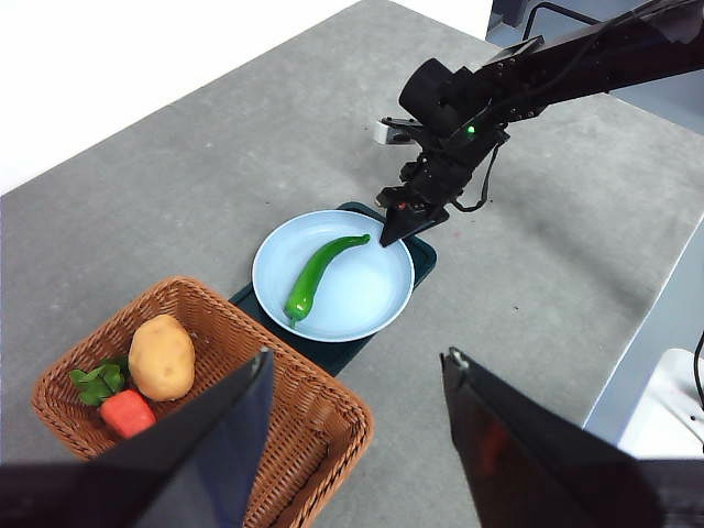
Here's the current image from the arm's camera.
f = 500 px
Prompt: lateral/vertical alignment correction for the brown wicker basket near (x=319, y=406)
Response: left by 4 centimeters / down by 24 centimeters

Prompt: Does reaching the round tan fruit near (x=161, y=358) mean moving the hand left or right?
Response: left

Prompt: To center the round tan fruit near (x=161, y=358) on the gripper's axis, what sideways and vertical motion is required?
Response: left by 20 centimeters / down by 19 centimeters

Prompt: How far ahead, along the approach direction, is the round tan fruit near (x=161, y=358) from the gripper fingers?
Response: 31 centimeters

